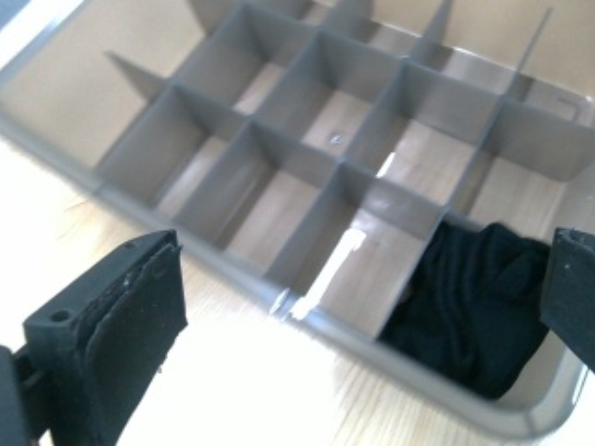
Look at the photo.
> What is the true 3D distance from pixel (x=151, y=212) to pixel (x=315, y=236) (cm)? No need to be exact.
9 centimetres
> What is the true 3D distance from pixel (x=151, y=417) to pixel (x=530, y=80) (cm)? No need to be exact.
32 centimetres
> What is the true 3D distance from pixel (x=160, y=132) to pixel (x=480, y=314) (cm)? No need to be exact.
21 centimetres
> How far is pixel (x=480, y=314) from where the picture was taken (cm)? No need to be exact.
16 centimetres
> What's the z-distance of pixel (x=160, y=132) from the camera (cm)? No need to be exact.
26 centimetres
